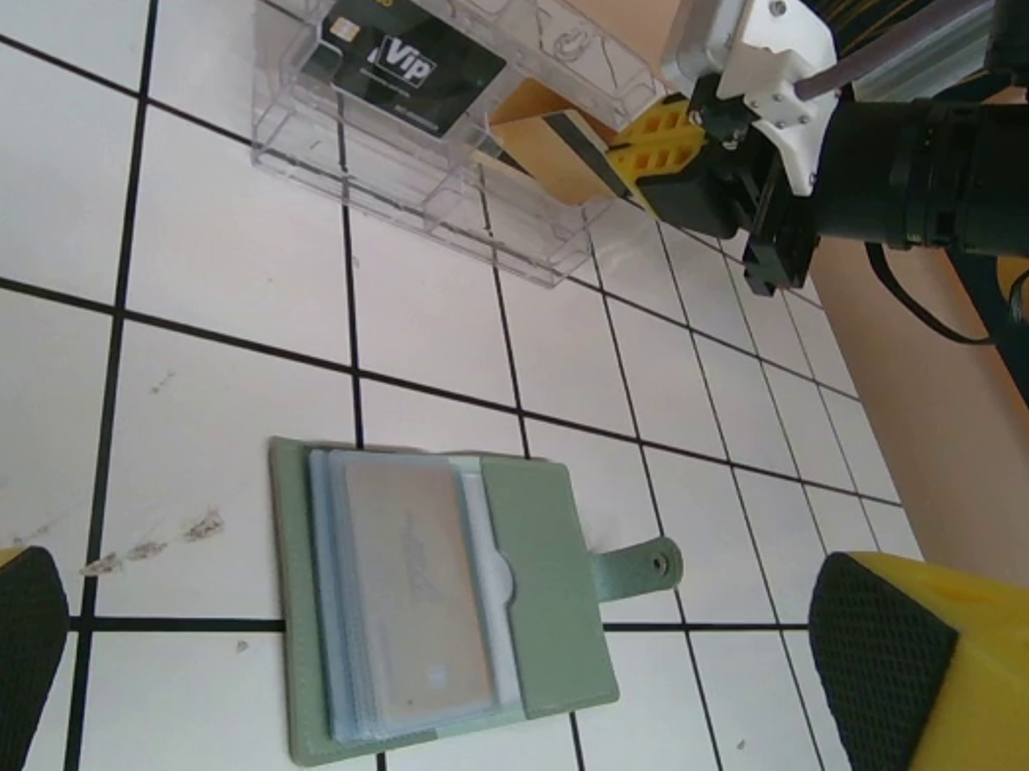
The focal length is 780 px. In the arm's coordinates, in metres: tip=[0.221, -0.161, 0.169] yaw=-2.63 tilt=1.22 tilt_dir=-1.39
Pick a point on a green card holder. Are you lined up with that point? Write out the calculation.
Green card holder: at (562, 583)
Going straight down, the gripper lands at: (5, 730)
Offset right in the image ≈ 0.206 m
Offset up in the image ≈ 0.073 m
Image right, in the arm's axes = (cos(yaw), sin(yaw)) = (cos(-2.63), sin(-2.63)) = (-0.872, -0.490)
Image up, in the arm's axes = (-sin(yaw), cos(yaw)) = (0.490, -0.872)
Move = offset right * image right + offset up * image up = 0.206 * (-0.872, -0.490) + 0.073 * (0.490, -0.872) = (-0.144, -0.165) m
New position = tip + move = (0.221, -0.161) + (-0.144, -0.165) = (0.077, -0.326) m
Distance to move = sqrt((-0.144)^2 + (-0.165)^2) = 0.219 m
Lined up (within 0.02 m)? 0.219 >= 0.02, so no
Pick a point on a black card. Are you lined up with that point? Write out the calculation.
Black card: at (405, 63)
Going straight down, the gripper lands at: (5, 730)
Offset right in the image ≈ 0.078 m
Offset up in the image ≈ 0.281 m
Image right, in the arm's axes = (cos(yaw), sin(yaw)) = (cos(-2.63), sin(-2.63)) = (-0.872, -0.490)
Image up, in the arm's axes = (-sin(yaw), cos(yaw)) = (0.490, -0.872)
Move = offset right * image right + offset up * image up = 0.078 * (-0.872, -0.490) + 0.281 * (0.490, -0.872) = (0.070, -0.283) m
New position = tip + move = (0.221, -0.161) + (0.070, -0.283) = (0.291, -0.444) m
Distance to move = sqrt(0.070^2 + (-0.283)^2) = 0.292 m
Lined up (within 0.02 m)? 0.292 >= 0.02, so no
